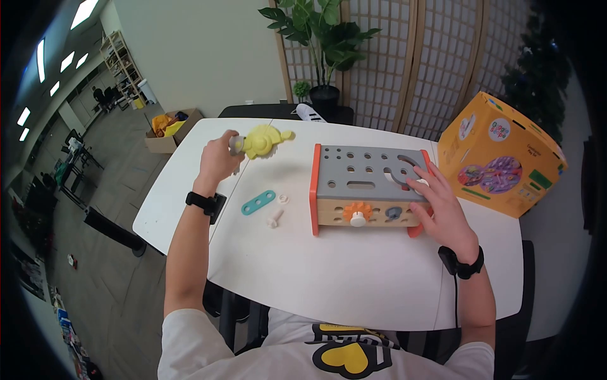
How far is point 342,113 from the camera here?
1.23 meters

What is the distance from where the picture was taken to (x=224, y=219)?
0.50 meters

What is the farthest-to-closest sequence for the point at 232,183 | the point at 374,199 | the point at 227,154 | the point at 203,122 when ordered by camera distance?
the point at 203,122, the point at 232,183, the point at 227,154, the point at 374,199

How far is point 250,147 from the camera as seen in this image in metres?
0.43

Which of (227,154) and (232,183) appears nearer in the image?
(227,154)

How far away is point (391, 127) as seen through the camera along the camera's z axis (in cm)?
123.8

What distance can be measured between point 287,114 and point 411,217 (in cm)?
97.7

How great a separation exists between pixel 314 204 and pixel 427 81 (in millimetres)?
1152

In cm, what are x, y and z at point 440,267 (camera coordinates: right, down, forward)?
(33.6, 19.6, 34.7)

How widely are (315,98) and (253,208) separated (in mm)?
889

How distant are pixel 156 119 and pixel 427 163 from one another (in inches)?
96.89

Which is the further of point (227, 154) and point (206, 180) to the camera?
point (227, 154)

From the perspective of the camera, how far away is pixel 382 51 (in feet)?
2.75

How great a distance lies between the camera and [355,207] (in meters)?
0.33

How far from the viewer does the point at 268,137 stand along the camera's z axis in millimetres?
419

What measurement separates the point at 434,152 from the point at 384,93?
70.8 centimetres

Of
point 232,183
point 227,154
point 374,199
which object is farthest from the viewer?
point 232,183

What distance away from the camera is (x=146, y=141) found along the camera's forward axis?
1522 mm

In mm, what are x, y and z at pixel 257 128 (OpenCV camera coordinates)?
(-99, -131, 427)

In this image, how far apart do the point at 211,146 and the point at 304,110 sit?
706 millimetres

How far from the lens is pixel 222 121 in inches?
31.29

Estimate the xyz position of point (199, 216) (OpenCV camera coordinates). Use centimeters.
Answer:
(-19.0, 5.9, 32.9)
